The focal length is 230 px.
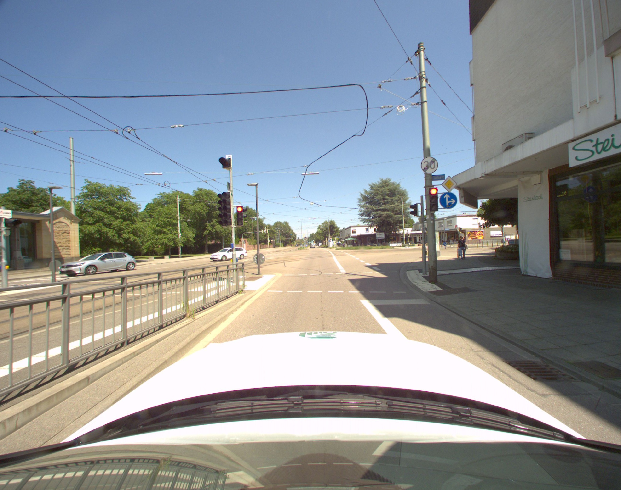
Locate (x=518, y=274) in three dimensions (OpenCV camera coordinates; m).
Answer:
(7.18, 1.09, 8.19)

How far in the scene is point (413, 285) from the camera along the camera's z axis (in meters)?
8.23

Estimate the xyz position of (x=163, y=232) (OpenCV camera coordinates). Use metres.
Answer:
(-24.82, -1.80, 38.21)

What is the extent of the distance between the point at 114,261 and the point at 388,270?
60.2ft

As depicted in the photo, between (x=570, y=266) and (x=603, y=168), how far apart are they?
263cm

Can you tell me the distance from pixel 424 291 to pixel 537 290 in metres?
2.67

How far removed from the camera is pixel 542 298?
525 centimetres

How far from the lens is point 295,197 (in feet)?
66.2

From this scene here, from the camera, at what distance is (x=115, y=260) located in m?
16.3

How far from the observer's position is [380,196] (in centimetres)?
5960

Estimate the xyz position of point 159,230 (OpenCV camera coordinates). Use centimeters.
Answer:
(-2488, -206, 3719)

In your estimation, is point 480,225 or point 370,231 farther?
point 370,231

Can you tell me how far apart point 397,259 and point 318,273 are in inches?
370

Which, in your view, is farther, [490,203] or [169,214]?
[169,214]

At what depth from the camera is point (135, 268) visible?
57.9 feet

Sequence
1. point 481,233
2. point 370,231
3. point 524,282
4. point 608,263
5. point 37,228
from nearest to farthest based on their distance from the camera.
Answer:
point 608,263
point 524,282
point 37,228
point 481,233
point 370,231

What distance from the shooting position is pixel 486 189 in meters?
9.46

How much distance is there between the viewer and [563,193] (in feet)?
22.1

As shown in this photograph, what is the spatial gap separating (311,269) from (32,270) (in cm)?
2179

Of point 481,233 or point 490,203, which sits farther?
point 481,233

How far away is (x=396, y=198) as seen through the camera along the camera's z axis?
5896cm

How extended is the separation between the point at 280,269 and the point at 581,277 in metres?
12.4

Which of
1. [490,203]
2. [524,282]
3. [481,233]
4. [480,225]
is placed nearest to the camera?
[524,282]
